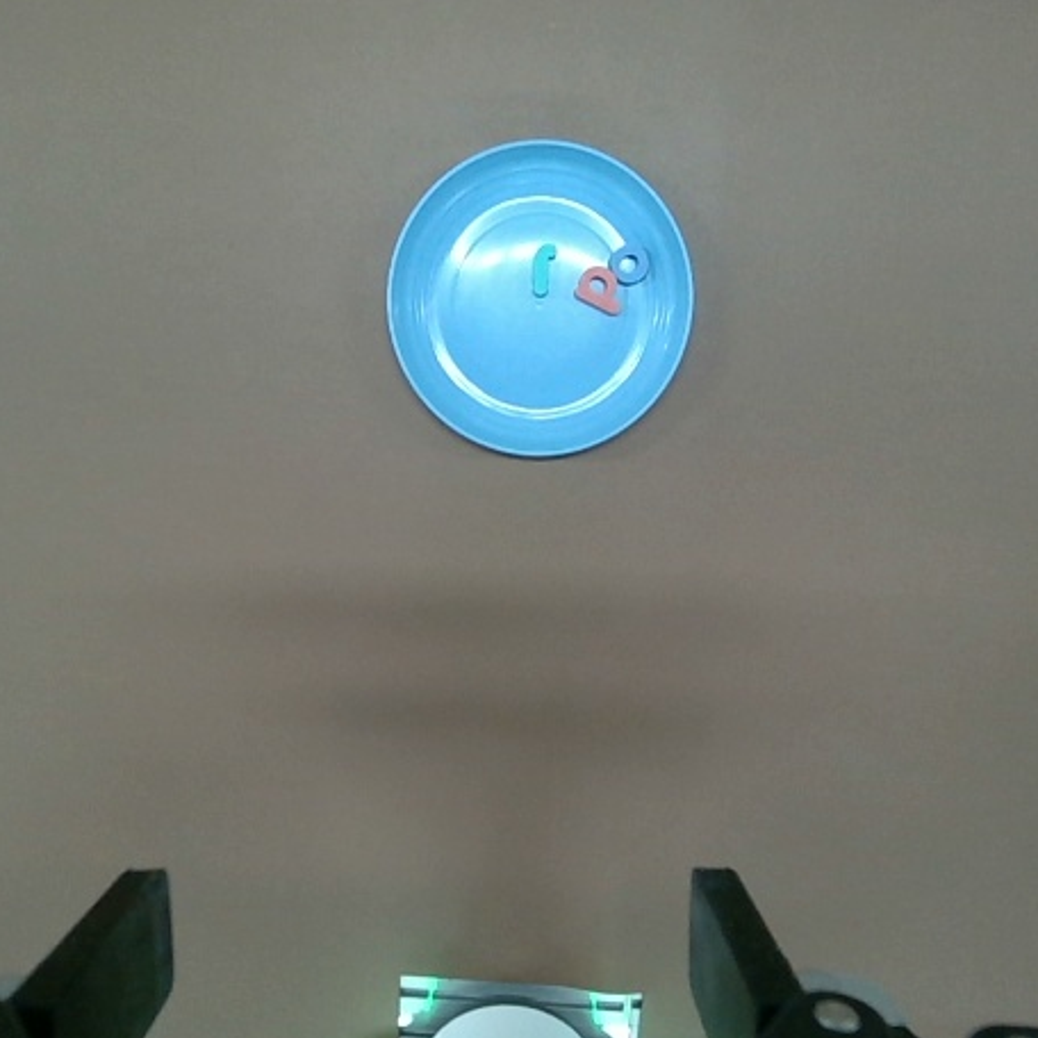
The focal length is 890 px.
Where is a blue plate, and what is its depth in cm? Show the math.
Position in the image: (483, 385)
Edge pixels: (540, 142), (540, 458)
Apparent size = 458 - 142 = 316 px
Actual size ~ 20.0 cm
Distance from the camera = focal length * actual size / apparent size = 890 * 20.0 / 316 = 56.3 cm
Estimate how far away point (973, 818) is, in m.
0.660
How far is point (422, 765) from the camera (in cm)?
66.9
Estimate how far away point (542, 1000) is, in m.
0.711
